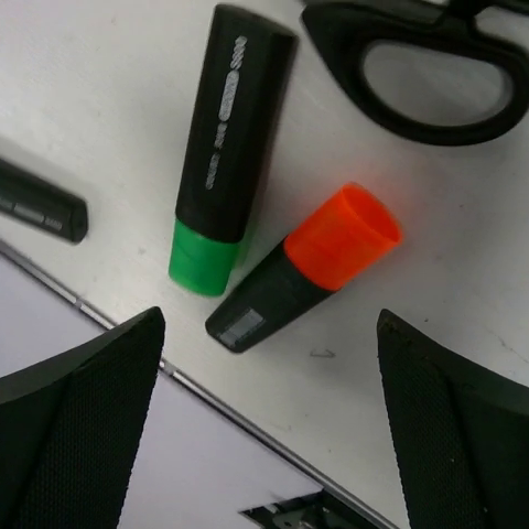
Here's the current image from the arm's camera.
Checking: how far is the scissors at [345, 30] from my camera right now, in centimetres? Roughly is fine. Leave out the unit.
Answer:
11
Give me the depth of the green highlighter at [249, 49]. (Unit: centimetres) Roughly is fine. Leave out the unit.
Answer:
12
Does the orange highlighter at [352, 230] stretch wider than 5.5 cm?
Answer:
No
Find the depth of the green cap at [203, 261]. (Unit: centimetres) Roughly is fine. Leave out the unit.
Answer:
17
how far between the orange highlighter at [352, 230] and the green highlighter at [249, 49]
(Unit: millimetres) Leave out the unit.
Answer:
60
